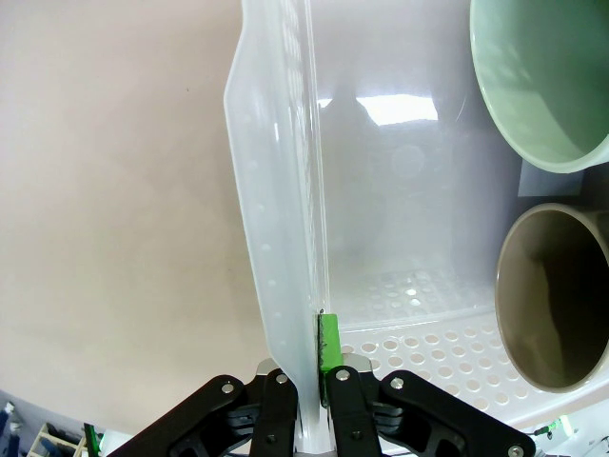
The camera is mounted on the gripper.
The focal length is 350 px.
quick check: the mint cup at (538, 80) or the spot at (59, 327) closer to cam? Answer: The mint cup at (538, 80)
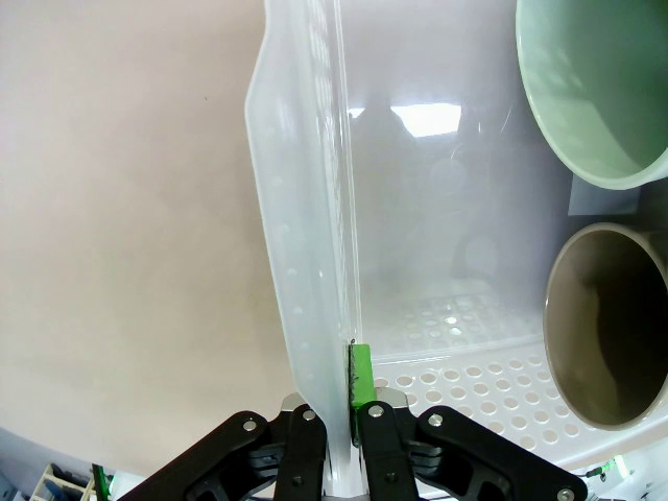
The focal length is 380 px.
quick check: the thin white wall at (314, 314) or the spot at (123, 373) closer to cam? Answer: The thin white wall at (314, 314)
